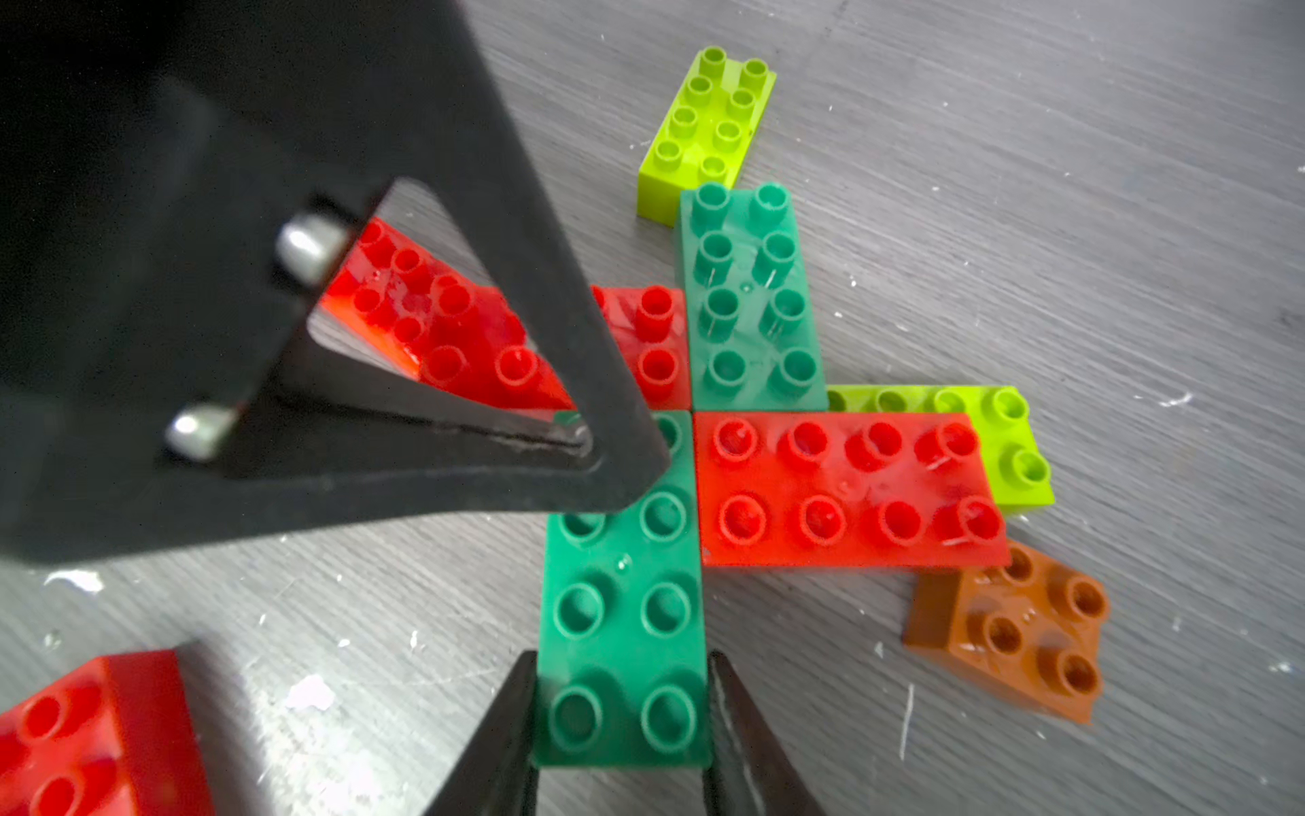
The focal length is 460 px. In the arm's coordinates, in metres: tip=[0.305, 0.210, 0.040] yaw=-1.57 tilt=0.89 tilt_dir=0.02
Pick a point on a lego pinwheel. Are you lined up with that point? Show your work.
Lego pinwheel: at (705, 423)
Going straight down, the gripper lands at: (631, 672)
Offset right in the picture ~ 0.016 m
Offset up in the picture ~ 0.046 m
Picture right, in the arm's axes = (cos(yaw), sin(yaw)) = (cos(-1.57), sin(-1.57)) = (0.001, -1.000)
Picture up, in the arm's axes = (-sin(yaw), cos(yaw)) = (1.000, 0.001)
Move = offset right * picture right + offset up * picture up = 0.016 * (0.001, -1.000) + 0.046 * (1.000, 0.001) = (0.046, -0.016) m
Target = tip + move = (0.305, 0.210) + (0.046, -0.016) = (0.351, 0.194) m
Length of the move = sqrt(0.046**2 + (-0.016)**2) = 0.049 m
Lined up (within 0.02 m)? 0.049 >= 0.02, so no
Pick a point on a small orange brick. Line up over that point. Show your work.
Small orange brick: at (1011, 630)
Going straight down, the gripper lands at: (631, 672)
Offset right in the picture ~ 0.086 m
Offset up in the picture ~ 0.008 m
Picture right, in the arm's axes = (cos(yaw), sin(yaw)) = (cos(-1.57), sin(-1.57)) = (0.001, -1.000)
Picture up, in the arm's axes = (-sin(yaw), cos(yaw)) = (1.000, 0.001)
Move = offset right * picture right + offset up * picture up = 0.086 * (0.001, -1.000) + 0.008 * (1.000, 0.001) = (0.008, -0.086) m
Target = tip + move = (0.305, 0.210) + (0.008, -0.086) = (0.313, 0.124) m
Length of the move = sqrt(0.008**2 + (-0.086)**2) = 0.086 m
Lined up before the move (within 0.02 m)? 0.086 >= 0.02, so no
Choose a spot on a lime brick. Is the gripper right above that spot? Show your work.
Lime brick: at (1011, 436)
Going straight down, the gripper lands at: (631, 672)
Offset right in the picture ~ 0.099 m
Offset up in the picture ~ 0.051 m
Picture right, in the arm's axes = (cos(yaw), sin(yaw)) = (cos(-1.57), sin(-1.57)) = (0.001, -1.000)
Picture up, in the arm's axes = (-sin(yaw), cos(yaw)) = (1.000, 0.001)
Move = offset right * picture right + offset up * picture up = 0.099 * (0.001, -1.000) + 0.051 * (1.000, 0.001) = (0.051, -0.099) m
Target = tip + move = (0.305, 0.210) + (0.051, -0.099) = (0.356, 0.111) m
Length of the move = sqrt(0.051**2 + (-0.099)**2) = 0.111 m
Lined up (within 0.02 m)? 0.111 >= 0.02, so no
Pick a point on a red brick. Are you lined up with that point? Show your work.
Red brick: at (93, 736)
Going straight down, the gripper lands at: (631, 672)
Offset right in the picture ~ -0.117 m
Offset up in the picture ~ -0.014 m
Picture right, in the arm's axes = (cos(yaw), sin(yaw)) = (cos(-1.57), sin(-1.57)) = (0.001, -1.000)
Picture up, in the arm's axes = (-sin(yaw), cos(yaw)) = (1.000, 0.001)
Move = offset right * picture right + offset up * picture up = -0.117 * (0.001, -1.000) + (-0.014) * (1.000, 0.001) = (-0.014, 0.117) m
Target = tip + move = (0.305, 0.210) + (-0.014, 0.117) = (0.291, 0.327) m
Length of the move = sqrt((-0.014)**2 + 0.117**2) = 0.118 m
Lined up (within 0.02 m)? 0.118 >= 0.02, so no
